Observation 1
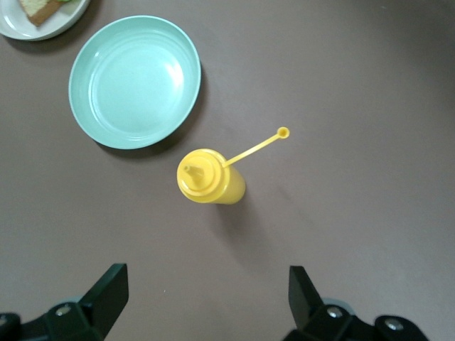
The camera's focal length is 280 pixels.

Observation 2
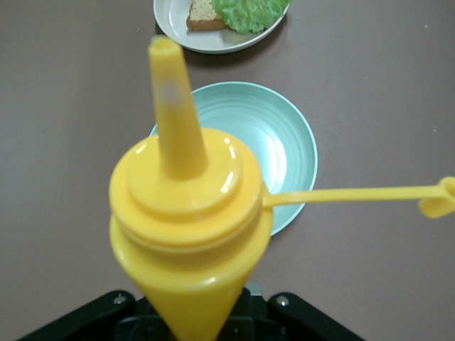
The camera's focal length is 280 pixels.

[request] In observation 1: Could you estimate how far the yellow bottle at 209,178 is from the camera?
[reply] 8.8 inches
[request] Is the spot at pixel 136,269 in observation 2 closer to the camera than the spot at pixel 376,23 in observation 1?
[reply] Yes
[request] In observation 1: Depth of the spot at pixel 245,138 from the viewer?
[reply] 14.9 inches
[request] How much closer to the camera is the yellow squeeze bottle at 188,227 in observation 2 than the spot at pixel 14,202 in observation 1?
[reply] 14.1 inches
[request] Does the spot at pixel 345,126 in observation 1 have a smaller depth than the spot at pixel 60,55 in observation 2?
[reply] Yes
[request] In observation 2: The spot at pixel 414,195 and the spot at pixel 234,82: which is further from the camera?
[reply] The spot at pixel 234,82
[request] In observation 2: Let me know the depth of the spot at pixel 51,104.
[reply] 15.6 inches
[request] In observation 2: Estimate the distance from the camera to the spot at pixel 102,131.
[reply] 14.7 inches
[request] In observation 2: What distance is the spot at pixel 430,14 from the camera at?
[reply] 14.5 inches
